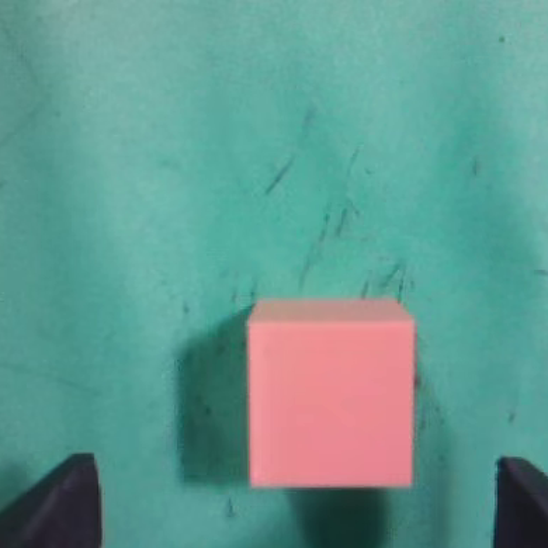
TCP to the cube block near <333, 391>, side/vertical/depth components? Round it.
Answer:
Right: 1 cm, up: 1 cm, forward: 1 cm
